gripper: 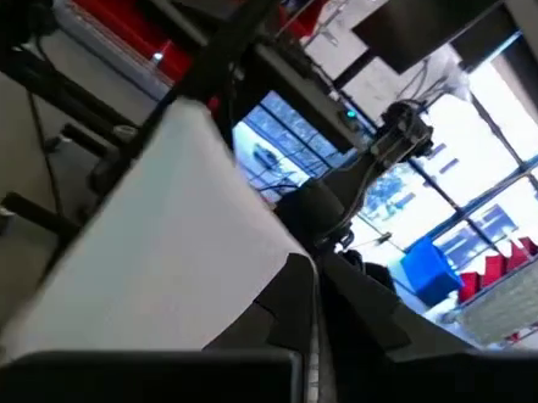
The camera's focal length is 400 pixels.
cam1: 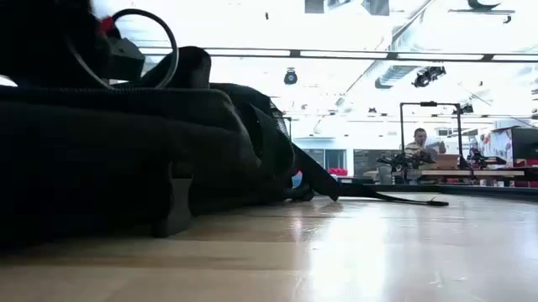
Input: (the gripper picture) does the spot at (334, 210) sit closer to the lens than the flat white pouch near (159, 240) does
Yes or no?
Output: No.
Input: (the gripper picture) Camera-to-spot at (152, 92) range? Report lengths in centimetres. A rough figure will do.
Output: 93 cm.
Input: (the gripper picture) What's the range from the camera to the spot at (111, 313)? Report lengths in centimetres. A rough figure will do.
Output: 16 cm.
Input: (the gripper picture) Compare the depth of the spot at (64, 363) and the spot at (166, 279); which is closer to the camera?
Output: The spot at (64, 363).
